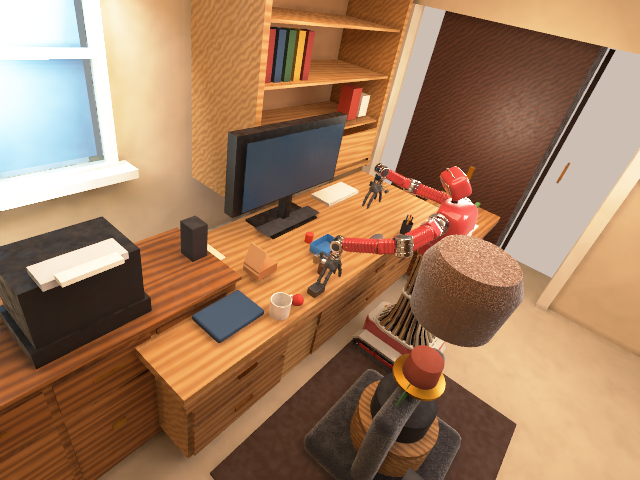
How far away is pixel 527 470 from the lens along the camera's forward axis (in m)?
2.291

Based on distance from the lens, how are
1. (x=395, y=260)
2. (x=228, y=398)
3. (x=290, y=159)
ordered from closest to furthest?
(x=228, y=398)
(x=290, y=159)
(x=395, y=260)

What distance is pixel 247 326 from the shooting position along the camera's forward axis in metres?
1.810

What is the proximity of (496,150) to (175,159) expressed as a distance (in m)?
2.854

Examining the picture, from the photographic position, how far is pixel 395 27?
314.5cm

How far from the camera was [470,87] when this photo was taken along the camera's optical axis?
357.7cm

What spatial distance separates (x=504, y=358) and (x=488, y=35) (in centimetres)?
272.7

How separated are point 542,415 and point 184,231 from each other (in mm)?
2628

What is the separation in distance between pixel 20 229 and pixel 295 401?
1.928 metres

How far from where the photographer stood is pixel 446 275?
1402 mm

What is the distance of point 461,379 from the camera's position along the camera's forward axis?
2.764 m

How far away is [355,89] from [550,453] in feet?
9.553

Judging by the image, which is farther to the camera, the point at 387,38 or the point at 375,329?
the point at 387,38

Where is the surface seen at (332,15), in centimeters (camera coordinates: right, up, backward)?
(10.0, 180.0, -308.3)

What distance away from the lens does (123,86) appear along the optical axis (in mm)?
2323

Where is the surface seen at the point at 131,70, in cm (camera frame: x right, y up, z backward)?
(-113.5, 102.0, -231.5)

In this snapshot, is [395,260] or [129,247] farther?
[395,260]

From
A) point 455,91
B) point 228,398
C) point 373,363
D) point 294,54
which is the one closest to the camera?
point 228,398

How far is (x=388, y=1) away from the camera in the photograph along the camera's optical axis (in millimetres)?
3109

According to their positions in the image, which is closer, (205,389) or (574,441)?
(205,389)

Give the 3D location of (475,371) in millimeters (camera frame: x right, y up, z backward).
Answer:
(1152, -975, -2850)

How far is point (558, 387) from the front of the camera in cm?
286.8

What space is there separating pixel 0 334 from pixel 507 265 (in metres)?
1.936
